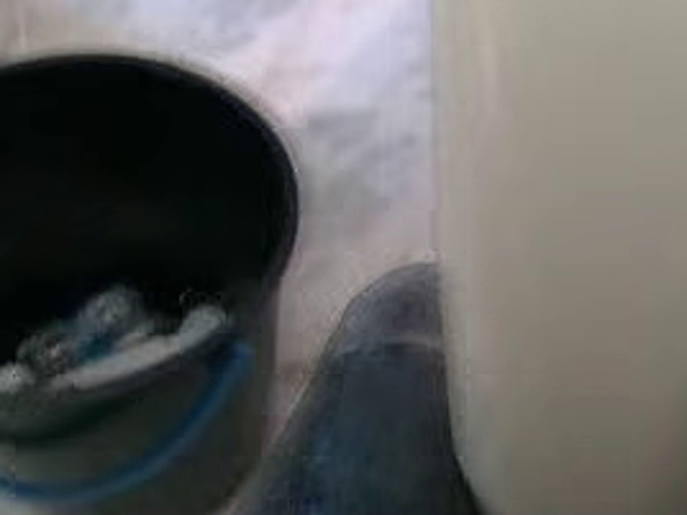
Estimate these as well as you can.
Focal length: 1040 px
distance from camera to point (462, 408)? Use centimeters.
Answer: approx. 6.1cm
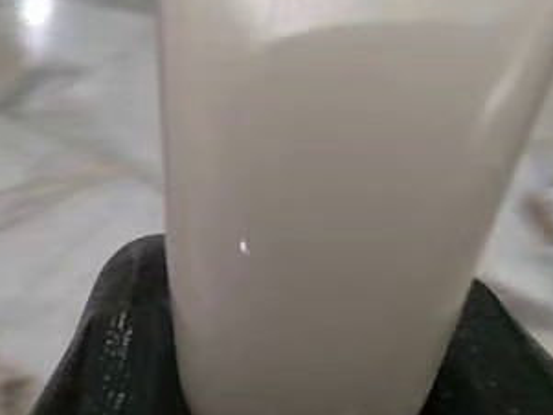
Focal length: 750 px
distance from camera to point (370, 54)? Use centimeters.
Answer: approx. 7.6cm
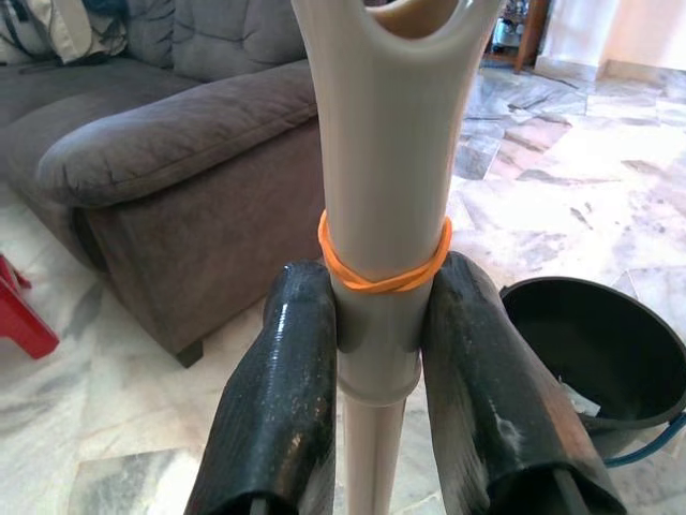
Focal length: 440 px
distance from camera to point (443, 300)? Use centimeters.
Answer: approx. 7.7cm
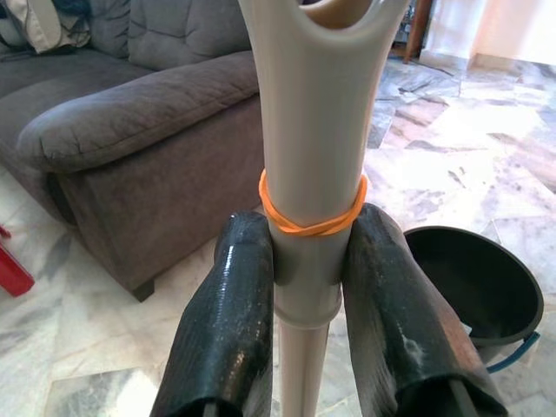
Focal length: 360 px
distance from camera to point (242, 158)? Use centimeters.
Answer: approx. 95.7cm
